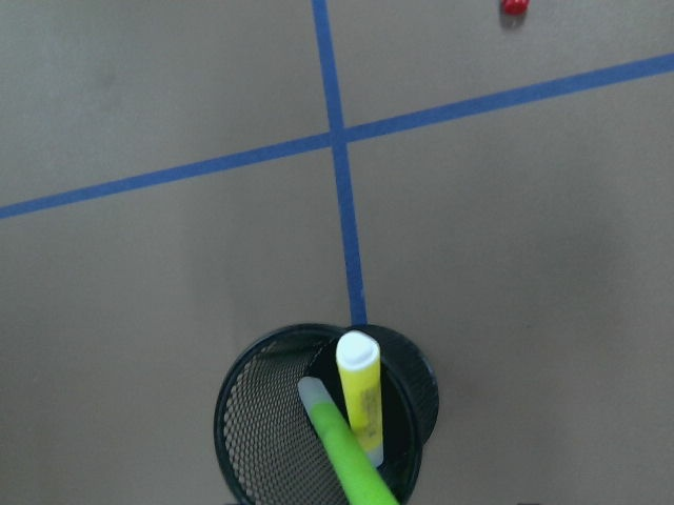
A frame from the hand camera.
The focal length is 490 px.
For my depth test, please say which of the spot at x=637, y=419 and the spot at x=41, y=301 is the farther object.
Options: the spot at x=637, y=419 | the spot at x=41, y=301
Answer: the spot at x=41, y=301
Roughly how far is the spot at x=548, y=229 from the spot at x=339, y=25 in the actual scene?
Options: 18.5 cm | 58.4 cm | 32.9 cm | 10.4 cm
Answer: 18.5 cm
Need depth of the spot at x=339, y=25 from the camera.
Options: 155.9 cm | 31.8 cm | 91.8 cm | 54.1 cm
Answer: 31.8 cm
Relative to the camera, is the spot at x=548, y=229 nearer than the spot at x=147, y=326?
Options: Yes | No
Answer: Yes
